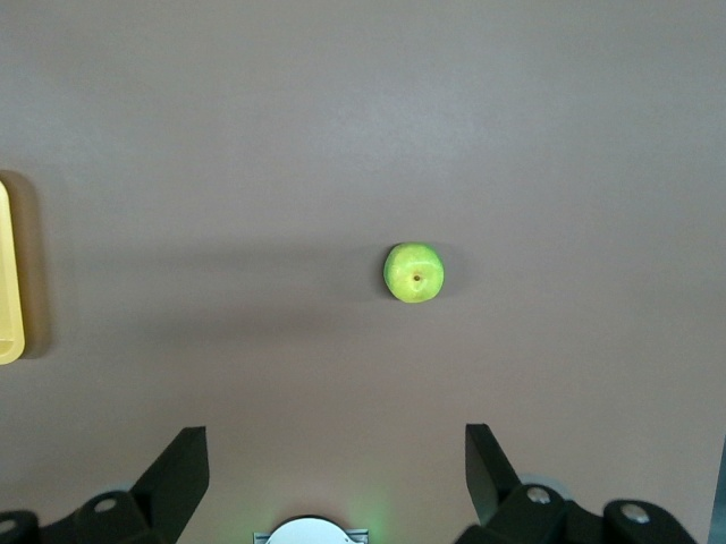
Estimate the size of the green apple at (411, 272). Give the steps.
Real size: about 7.8 cm
Edges: (383, 272), (444, 272)
Size in the image = 444 - 383 = 61 px
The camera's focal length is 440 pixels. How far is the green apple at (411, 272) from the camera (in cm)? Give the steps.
Distance from the camera = focal length * real size / size in the image = 440 * 7.8 / 61 = 56.3 cm
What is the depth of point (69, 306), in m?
0.619
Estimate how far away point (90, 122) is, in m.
0.565
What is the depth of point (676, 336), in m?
0.664
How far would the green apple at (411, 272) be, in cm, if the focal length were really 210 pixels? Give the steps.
Distance from the camera = focal length * real size / size in the image = 210 * 7.8 / 61 = 26.9 cm
